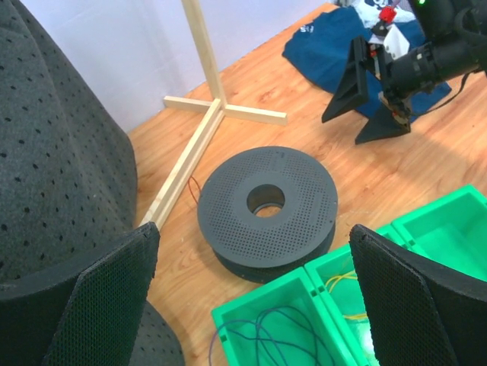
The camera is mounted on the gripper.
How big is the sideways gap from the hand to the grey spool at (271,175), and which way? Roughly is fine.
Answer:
2 centimetres to the right
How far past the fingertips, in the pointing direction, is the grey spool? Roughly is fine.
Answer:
approximately 24 centimetres
